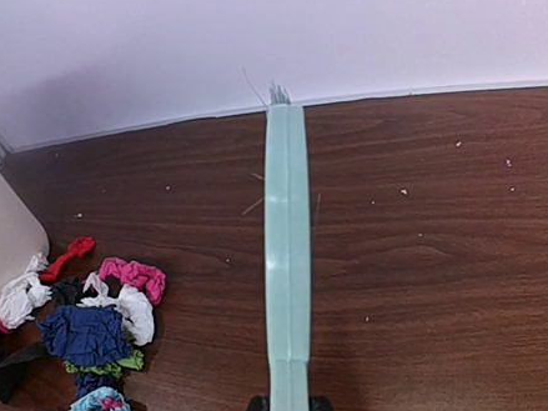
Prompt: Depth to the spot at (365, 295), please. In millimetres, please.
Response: Roughly 337 millimetres.

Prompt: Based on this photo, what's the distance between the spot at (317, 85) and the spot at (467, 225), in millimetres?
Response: Roughly 286 millimetres.

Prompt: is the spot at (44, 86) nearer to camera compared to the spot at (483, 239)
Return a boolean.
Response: False

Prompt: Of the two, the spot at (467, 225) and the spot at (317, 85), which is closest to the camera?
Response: The spot at (467, 225).

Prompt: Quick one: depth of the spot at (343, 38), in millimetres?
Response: Roughly 484 millimetres.

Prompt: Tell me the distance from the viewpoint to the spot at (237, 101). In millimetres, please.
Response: Roughly 591 millimetres.

